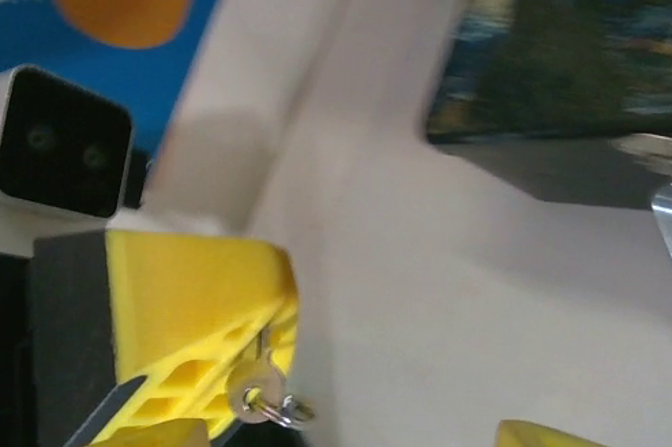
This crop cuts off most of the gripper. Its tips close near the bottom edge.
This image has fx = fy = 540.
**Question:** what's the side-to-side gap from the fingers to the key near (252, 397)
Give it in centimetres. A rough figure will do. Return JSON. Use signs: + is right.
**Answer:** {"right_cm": -2}

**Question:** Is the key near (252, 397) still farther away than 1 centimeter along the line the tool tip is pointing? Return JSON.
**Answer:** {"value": true}

